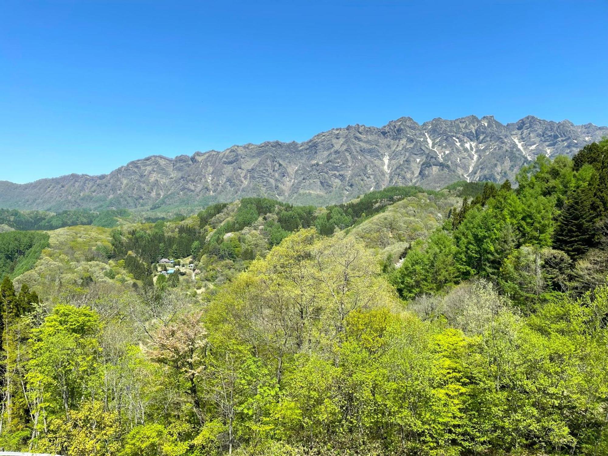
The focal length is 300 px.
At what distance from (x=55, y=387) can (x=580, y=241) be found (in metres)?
58.3

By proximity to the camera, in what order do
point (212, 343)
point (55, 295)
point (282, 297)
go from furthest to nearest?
point (55, 295), point (282, 297), point (212, 343)

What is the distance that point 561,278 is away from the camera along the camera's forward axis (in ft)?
112

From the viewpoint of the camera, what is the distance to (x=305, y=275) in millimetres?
36000

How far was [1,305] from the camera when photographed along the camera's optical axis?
140 ft

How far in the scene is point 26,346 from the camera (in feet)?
120

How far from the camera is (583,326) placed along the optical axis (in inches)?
906

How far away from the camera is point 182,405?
27938 mm

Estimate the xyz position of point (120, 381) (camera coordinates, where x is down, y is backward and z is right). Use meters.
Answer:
(14.15, -27.66, -16.87)

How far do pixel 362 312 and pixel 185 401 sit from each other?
19369 mm

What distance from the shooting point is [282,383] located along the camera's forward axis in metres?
27.5

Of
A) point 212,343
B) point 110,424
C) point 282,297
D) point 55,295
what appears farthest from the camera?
point 55,295

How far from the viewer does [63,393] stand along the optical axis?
25.7m

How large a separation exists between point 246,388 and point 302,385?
18.3 feet

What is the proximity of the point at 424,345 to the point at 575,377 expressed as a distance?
866 centimetres

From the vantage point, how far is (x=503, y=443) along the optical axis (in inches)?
839

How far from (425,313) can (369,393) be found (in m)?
28.7

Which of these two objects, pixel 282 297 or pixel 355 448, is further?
pixel 282 297

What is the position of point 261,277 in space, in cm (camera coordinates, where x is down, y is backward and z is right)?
(631, -3816, -543)

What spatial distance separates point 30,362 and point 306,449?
25.4 m

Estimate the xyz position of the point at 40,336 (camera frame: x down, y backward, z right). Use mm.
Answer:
(11374, -31344, -27524)
